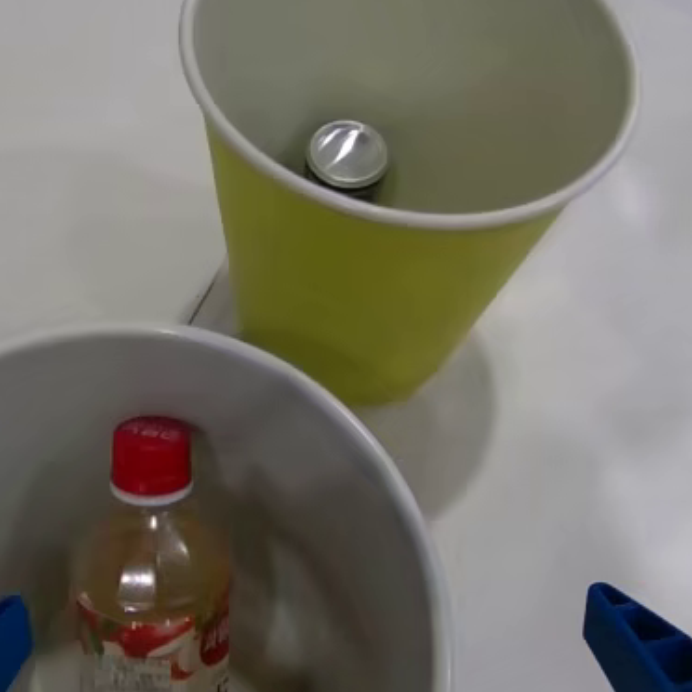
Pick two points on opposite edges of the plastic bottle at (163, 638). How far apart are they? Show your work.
Actual size ≈ 6.1 cm
Opposite edges: (80, 638), (227, 638)
Size in pixels = 227 - 80 = 147 px
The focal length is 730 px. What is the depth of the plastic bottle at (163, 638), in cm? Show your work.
Distance from the camera = focal length * actual size / size in pixels = 730 * 6.1 / 147 = 30.3 cm
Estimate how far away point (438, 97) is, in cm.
43.5
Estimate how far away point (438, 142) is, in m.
0.451
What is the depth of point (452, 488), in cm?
48.0
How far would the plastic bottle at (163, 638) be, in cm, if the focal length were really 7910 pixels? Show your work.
Distance from the camera = focal length * actual size / size in pixels = 7910 * 6.1 / 147 = 328.2 cm
